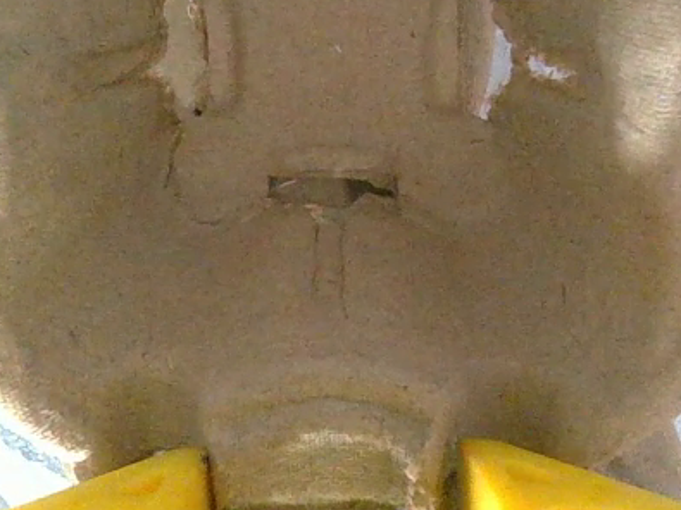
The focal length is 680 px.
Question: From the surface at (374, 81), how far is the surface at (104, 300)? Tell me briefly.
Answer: Close to 2.0 inches.

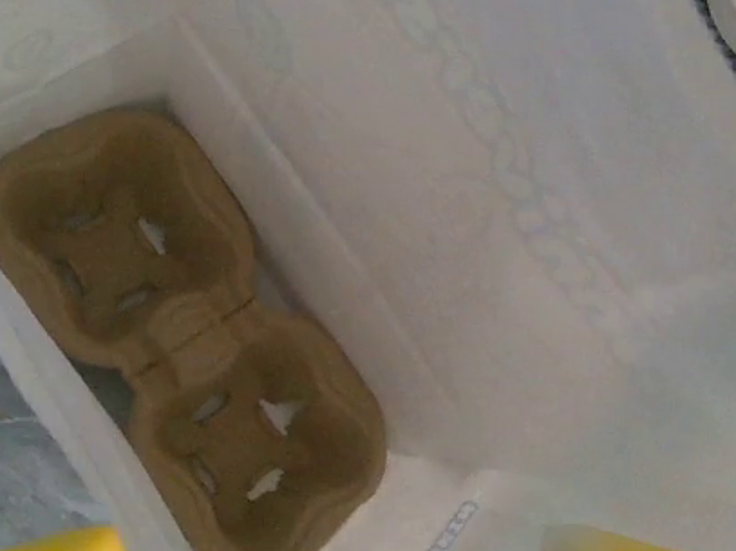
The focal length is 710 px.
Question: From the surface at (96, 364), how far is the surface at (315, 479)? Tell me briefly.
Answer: Close to 4.5 inches.

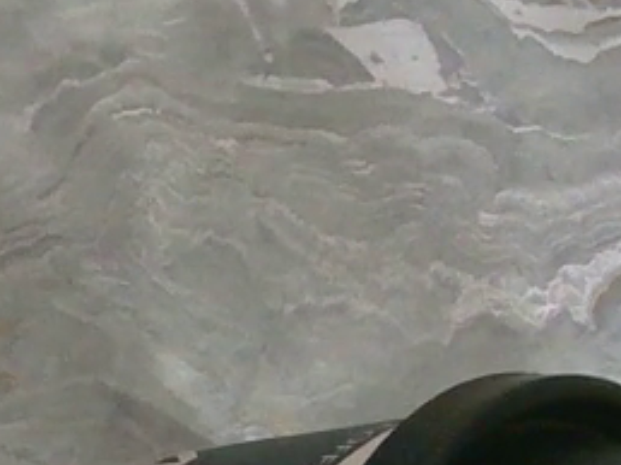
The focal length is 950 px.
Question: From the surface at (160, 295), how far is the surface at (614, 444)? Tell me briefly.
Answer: Close to 4.7 inches.

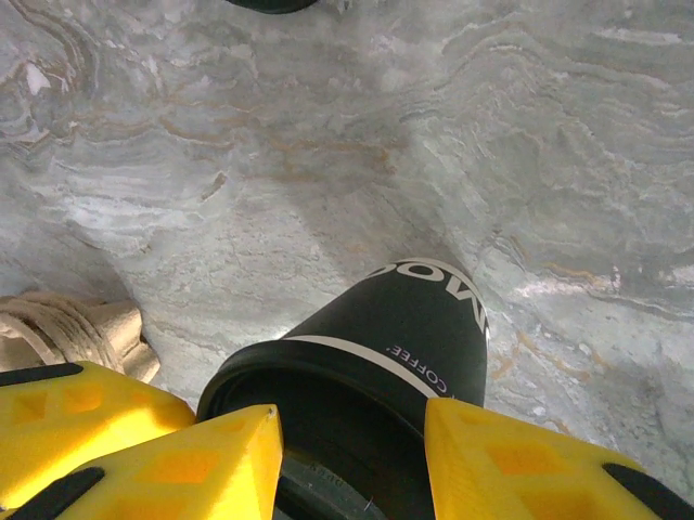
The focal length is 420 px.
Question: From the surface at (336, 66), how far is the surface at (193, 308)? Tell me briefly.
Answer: Close to 7.2 inches.

